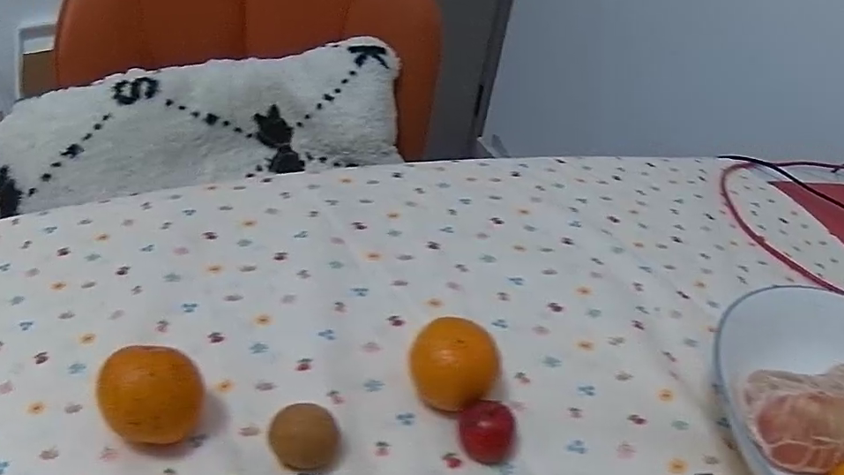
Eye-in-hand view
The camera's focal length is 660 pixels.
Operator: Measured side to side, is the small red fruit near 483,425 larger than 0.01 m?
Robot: Yes
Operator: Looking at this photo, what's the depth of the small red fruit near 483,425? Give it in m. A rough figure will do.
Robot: 0.26 m or so.
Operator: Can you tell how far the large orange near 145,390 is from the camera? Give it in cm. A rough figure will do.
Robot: I'd estimate 21 cm.
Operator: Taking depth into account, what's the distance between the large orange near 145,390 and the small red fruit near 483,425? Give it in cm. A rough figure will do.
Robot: Best guess: 13 cm.
